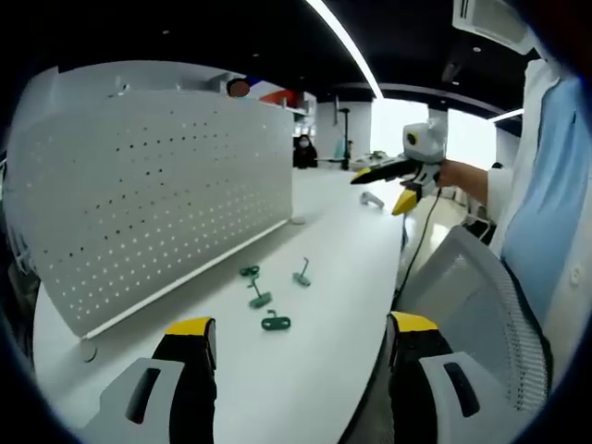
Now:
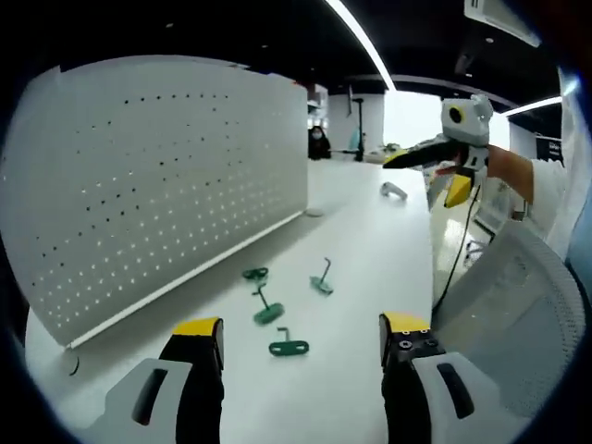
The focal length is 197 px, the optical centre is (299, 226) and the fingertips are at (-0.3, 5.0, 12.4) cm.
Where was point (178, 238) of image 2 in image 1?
[176, 247]
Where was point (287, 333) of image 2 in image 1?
[275, 314]
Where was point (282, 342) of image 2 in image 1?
[271, 318]
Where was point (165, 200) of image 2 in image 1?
[165, 215]
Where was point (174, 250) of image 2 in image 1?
[173, 257]
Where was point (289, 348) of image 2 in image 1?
[277, 323]
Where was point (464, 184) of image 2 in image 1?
[409, 197]
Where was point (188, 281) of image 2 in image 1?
[186, 282]
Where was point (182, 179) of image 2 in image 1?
[180, 197]
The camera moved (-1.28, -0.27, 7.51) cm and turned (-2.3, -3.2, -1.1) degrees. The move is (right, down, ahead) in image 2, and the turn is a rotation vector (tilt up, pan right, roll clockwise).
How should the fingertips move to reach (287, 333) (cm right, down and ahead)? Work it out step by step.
Match in image 1: (275, 314)
Lens distortion: too large to triangulate
Depth by eye ≈ 22.1 cm
Right of the camera ≈ -1.4 cm
Down from the camera ≈ 13.4 cm
Offset = (right, down, depth) - fingertips = (-1.4, 13.4, 22.1) - (-0.3, 5.0, 12.4) = (-1.1, 8.4, 9.7) cm
If I closed now, would that point be between the fingertips? no
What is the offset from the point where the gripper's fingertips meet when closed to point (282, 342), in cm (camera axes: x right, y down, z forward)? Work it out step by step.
Match in image 1: (271, 318)
Lens distortion: too large to triangulate
Depth by eye ≈ 18.9 cm
Right of the camera ≈ -1.8 cm
Down from the camera ≈ 12.8 cm
Offset = (right, down, depth) - fingertips = (-1.8, 12.8, 18.9) - (-0.3, 5.0, 12.4) = (-1.5, 7.8, 6.5) cm
If I closed now, would that point be between the fingertips? no
